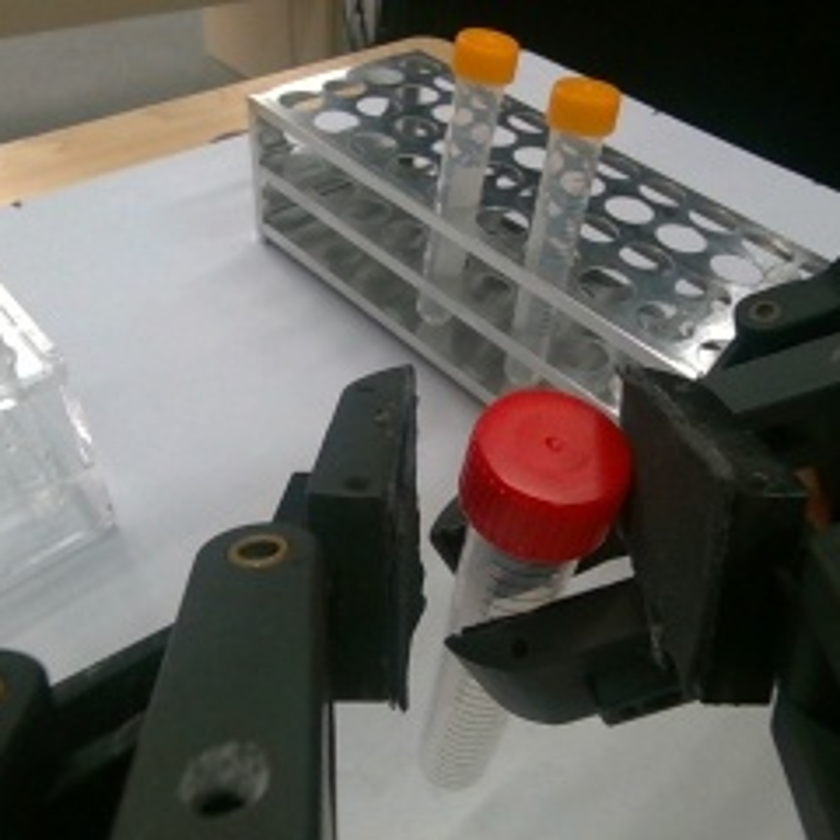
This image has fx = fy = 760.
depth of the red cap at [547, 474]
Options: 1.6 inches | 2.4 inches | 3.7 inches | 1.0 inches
3.7 inches
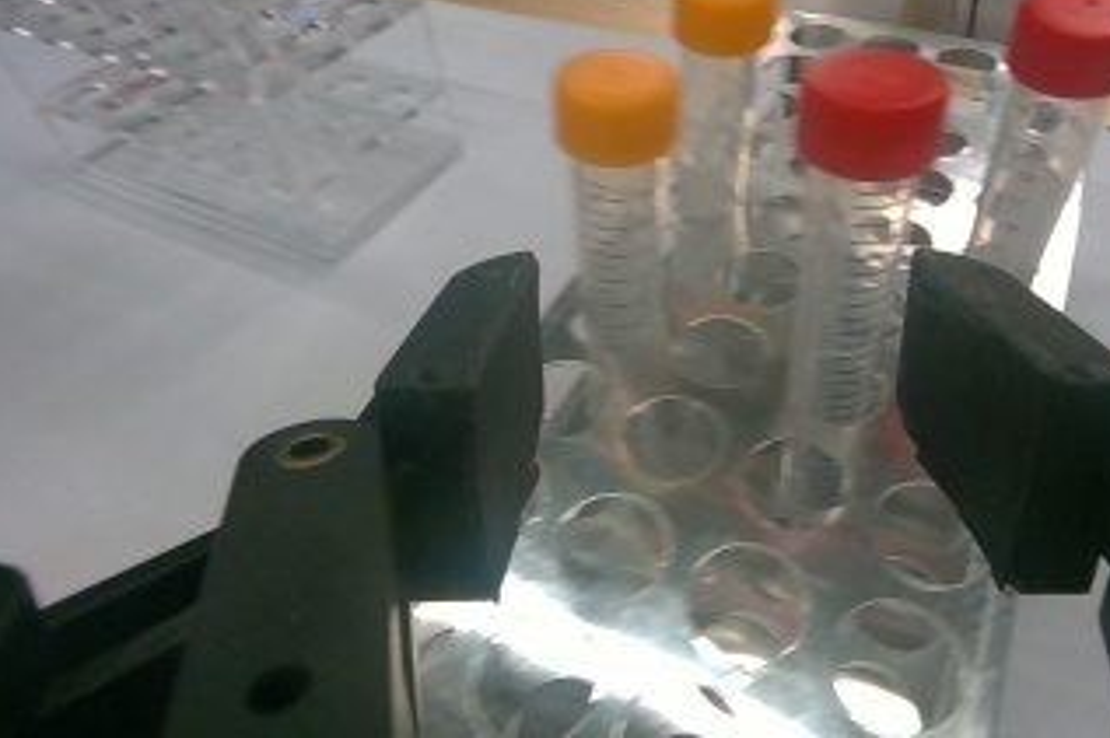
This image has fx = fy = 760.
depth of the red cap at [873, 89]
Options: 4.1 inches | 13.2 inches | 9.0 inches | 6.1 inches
4.1 inches
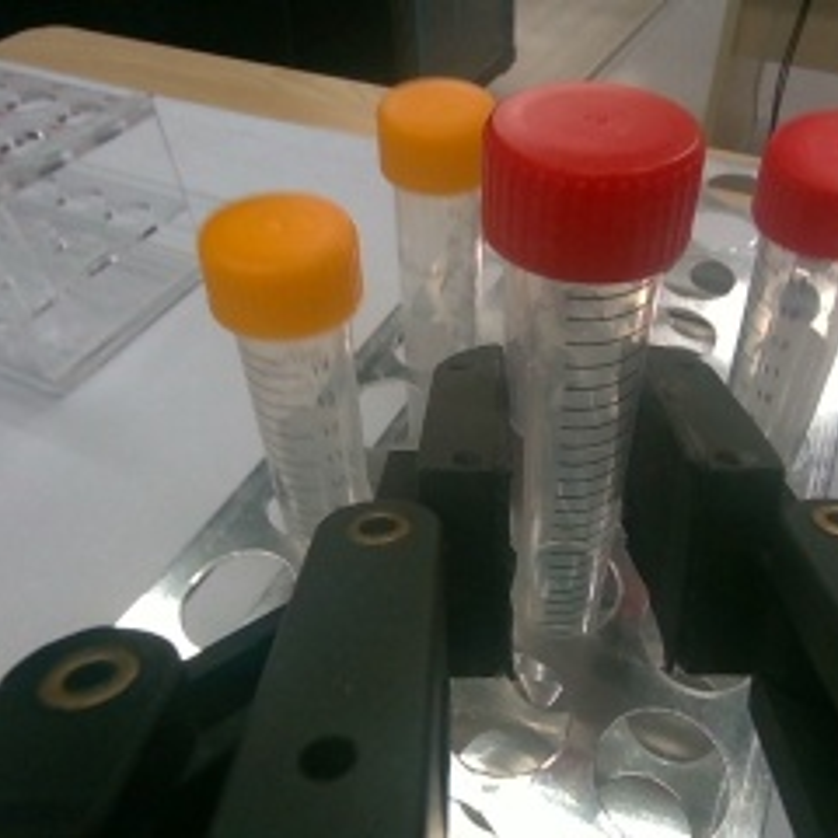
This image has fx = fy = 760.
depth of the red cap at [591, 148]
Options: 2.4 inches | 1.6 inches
2.4 inches
